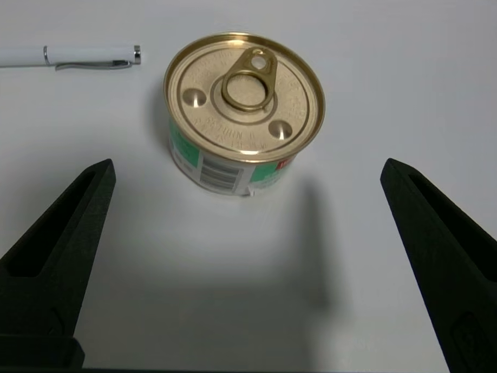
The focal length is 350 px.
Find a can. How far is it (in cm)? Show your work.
Position in the image: (241, 86)
Edges: (182, 170), (286, 48)
Apparent size = sqrt((286 - 182)**2 + (170 - 48)**2) = 160 px
Physical size ~ 7.5 cm
Distance = focal length * physical size / apparent size = 350 * 7.5 / 160 = 16.4 cm
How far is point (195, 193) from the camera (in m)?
0.169
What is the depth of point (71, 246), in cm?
8.9
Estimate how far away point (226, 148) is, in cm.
14.0
